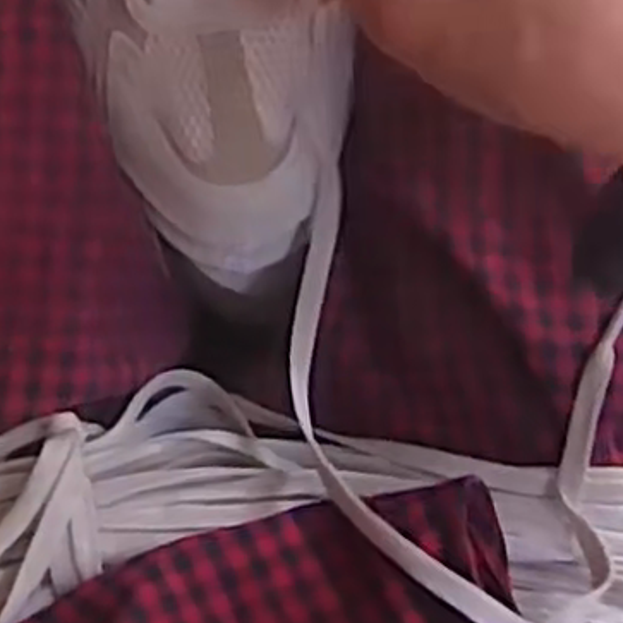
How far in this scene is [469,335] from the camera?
38.7 centimetres

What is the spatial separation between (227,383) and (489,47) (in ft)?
0.594

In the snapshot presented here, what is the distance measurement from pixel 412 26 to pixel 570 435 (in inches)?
5.89

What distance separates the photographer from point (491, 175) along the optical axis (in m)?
0.373

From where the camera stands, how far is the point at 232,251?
0.406 meters

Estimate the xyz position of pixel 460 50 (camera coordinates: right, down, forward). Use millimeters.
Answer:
(36, -63, 283)

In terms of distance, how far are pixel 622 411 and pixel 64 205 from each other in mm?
193

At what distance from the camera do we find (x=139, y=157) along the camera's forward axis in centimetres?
39.3

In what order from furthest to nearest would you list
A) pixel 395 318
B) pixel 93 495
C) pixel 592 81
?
pixel 395 318 → pixel 93 495 → pixel 592 81

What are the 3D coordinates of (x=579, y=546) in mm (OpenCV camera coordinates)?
(84, 74, 369)

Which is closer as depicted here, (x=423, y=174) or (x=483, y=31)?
(x=483, y=31)

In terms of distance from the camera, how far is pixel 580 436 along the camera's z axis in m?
0.370

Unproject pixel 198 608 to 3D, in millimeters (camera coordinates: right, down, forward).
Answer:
(-33, 85, 326)

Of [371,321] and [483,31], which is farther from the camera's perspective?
[371,321]

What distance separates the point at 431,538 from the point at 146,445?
0.106 m

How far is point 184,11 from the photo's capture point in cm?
35.9

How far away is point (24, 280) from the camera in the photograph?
14.68 inches

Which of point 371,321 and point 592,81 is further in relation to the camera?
point 371,321

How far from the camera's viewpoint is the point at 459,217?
1.224 feet

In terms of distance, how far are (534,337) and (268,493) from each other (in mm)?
98

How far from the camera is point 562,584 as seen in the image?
0.371m

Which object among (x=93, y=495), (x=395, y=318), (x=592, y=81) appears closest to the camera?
(x=592, y=81)

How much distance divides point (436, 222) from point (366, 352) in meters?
0.055
